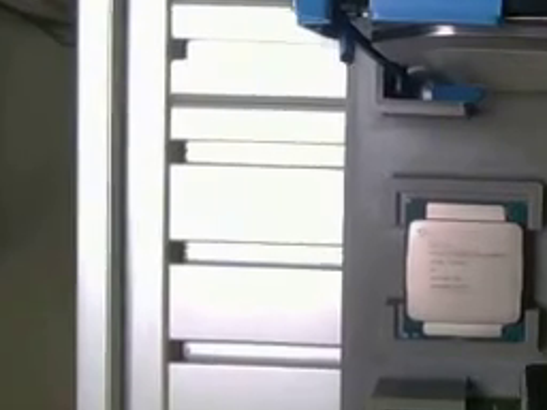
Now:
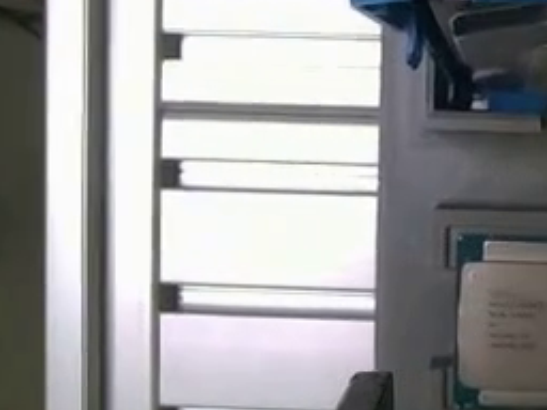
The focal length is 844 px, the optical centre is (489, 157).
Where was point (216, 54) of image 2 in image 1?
[217, 55]
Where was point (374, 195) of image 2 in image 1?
[343, 168]
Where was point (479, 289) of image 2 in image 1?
[423, 241]
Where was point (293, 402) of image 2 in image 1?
[283, 336]
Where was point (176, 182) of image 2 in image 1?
[183, 159]
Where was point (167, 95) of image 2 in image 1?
[175, 88]
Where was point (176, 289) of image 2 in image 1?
[183, 245]
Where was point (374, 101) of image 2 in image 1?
[343, 93]
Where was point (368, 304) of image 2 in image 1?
[339, 256]
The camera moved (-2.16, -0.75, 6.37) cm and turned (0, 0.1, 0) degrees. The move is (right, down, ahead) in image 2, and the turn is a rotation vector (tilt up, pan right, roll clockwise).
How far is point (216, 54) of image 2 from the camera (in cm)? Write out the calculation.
In image 1: (217, 55)
Lens distortion: small
Without the rotation = (217, 55) rotated by (0, -0.1, 0) degrees = (215, 55)
Disparity in x = 215 - 216 = -1 px, too small to triangulate
Depth ≈ 26.4 cm
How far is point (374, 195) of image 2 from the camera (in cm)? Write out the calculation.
In image 1: (343, 168)
Lens distortion: small
Without the rotation = (343, 168) rotated by (0, -0.1, 0) degrees = (341, 168)
Disparity in x = 341 - 374 = -33 px
Pixels from centre = 341 - 489 = -148 px
Depth = (focal length · move right - pixels from centre · move ahead) / disparity = (844 · (-2.16) - (-148) · 6.37) / (-33) = (-1823.04 - (-942.76)) / (-33) = -880.28 / (-33) = 26.7 cm
